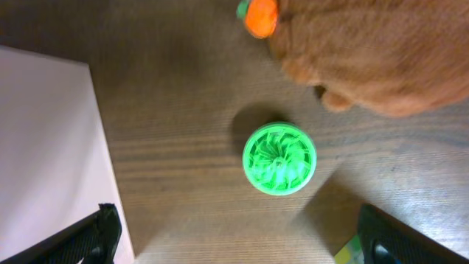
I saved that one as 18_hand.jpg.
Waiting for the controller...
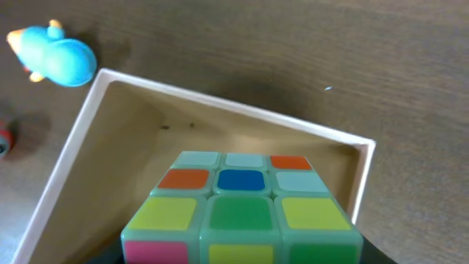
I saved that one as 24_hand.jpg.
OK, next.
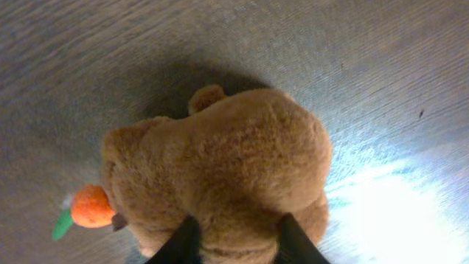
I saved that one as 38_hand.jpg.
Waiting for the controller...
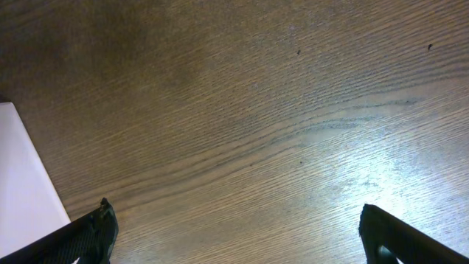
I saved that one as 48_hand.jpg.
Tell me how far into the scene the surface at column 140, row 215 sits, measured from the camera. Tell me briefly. 8.4 inches.
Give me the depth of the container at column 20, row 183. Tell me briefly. 7.8 inches, roughly.
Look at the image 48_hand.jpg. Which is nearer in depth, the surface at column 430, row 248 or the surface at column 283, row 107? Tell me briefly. The surface at column 430, row 248, it seems.
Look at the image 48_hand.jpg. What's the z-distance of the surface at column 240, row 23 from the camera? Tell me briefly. Depth: 7.0 inches.
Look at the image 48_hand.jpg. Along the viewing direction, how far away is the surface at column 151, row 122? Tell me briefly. It's 7.6 inches away.
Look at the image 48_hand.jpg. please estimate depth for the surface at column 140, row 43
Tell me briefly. Looks like 7.0 inches.
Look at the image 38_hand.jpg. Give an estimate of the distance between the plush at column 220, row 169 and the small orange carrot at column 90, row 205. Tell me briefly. They're about 2.9 inches apart.
